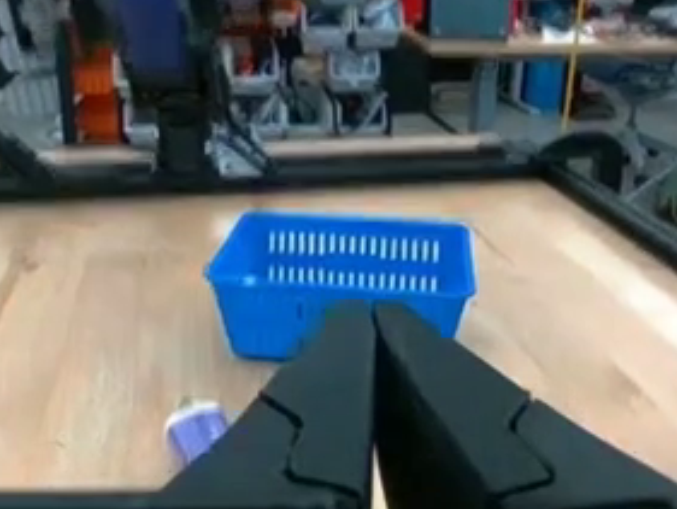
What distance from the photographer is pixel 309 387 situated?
0.078 m

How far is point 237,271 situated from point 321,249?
0.069m

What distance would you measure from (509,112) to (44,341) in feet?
11.198

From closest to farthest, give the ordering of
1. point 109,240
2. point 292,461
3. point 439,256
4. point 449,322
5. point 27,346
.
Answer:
point 292,461, point 449,322, point 27,346, point 439,256, point 109,240

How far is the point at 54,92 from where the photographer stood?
258.5 cm

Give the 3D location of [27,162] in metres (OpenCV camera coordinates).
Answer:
(-0.293, -0.086, 0.712)

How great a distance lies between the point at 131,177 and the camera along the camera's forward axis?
0.725 meters

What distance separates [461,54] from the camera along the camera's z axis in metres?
2.157

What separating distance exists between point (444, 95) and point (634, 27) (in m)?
1.294

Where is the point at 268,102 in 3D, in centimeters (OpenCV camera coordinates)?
(-20.8, -44.9, 227.6)

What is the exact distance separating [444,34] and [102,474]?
80.12 inches

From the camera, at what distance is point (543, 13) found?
268.4 centimetres

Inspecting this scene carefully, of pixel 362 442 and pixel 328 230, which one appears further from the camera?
pixel 328 230

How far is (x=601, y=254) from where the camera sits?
61.9 centimetres

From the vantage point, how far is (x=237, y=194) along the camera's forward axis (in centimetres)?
73.4

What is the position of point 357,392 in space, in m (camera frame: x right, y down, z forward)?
(0.002, 0.013, 0.077)

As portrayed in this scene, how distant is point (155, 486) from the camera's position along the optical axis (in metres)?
0.362

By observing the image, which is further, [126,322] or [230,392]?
[126,322]

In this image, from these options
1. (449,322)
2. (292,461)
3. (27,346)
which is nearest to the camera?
(292,461)

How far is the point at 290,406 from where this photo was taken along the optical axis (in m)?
0.073

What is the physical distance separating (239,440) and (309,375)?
0.050ft

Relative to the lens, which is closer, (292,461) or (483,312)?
(292,461)

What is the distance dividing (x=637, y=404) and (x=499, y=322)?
10.6 cm
